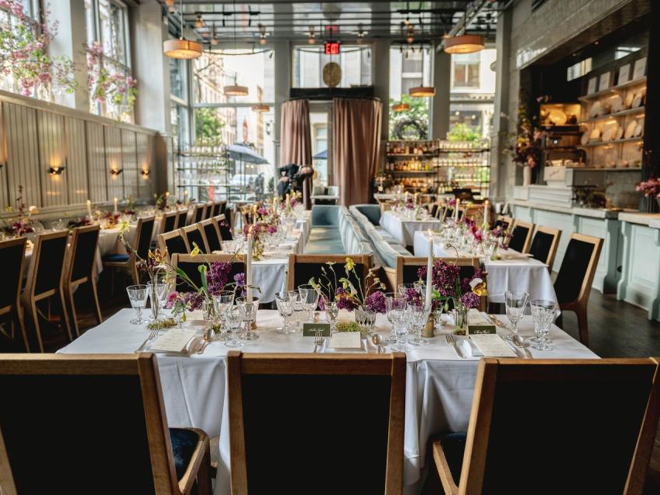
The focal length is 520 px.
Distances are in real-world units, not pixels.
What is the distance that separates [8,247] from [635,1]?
6855 mm

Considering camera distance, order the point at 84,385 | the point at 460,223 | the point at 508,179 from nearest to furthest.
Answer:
the point at 84,385 → the point at 460,223 → the point at 508,179

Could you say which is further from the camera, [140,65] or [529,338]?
[140,65]

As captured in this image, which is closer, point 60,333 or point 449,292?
point 449,292

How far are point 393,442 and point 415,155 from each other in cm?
1253

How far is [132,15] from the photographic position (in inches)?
448

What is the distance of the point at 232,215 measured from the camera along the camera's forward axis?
35.3 feet

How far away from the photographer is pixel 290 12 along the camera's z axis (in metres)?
11.4

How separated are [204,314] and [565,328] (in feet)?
11.9

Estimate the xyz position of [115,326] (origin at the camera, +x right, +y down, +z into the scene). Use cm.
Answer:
(-94, 35, 228)

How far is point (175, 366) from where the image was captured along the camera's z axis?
6.09ft

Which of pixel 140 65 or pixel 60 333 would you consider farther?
pixel 140 65

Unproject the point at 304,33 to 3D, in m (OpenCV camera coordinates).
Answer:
(-0.66, -5.57, 13.61)

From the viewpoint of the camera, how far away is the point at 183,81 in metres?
14.1

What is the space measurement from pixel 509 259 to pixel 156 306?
2919 mm

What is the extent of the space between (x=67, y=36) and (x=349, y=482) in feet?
29.6

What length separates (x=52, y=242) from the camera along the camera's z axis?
3987 mm

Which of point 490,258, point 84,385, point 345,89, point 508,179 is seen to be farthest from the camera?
point 345,89

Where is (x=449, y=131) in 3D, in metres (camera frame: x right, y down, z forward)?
(3.26, -3.17, 14.28)

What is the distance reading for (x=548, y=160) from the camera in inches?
391

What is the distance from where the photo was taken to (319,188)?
1302cm

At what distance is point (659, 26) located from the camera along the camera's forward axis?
20.3 feet

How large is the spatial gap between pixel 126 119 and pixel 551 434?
37.0 feet
